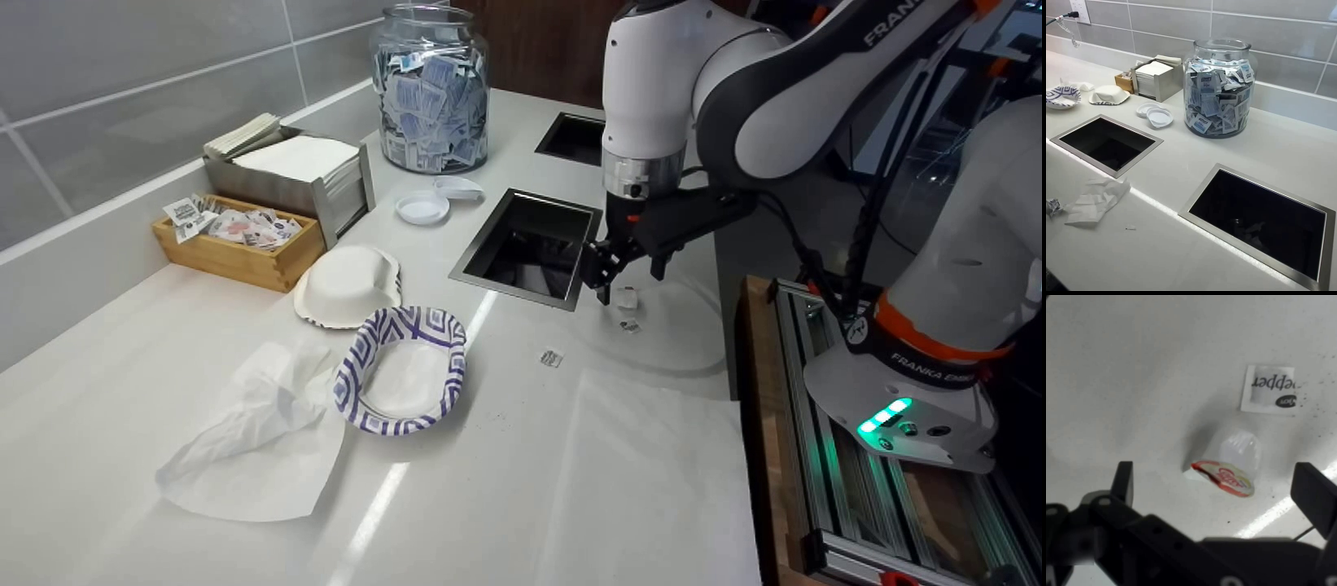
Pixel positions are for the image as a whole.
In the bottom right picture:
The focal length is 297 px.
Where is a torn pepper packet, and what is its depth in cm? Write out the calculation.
Pixel: (1269, 390)
Endpoints: (1242, 388), (1295, 390)
Size in the image = √((1295 - 1242)² + (390 - 388)²) = 53 px
True size ≈ 2.8 cm
Depth = focal length × true size / size in the image = 297 × 2.8 / 53 = 15.7 cm
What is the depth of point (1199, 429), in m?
0.175
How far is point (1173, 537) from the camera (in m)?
0.088
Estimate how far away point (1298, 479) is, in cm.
15.3
